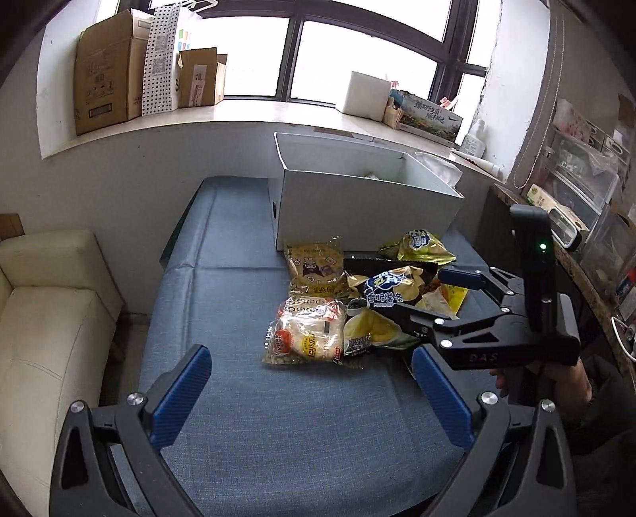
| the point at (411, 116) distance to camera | 70 centimeters |
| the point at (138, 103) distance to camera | 45 centimeters |
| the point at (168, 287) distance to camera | 26 centimeters |
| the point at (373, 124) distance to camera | 69 centimeters |
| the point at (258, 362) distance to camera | 22 centimeters |
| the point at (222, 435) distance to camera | 16 centimeters |
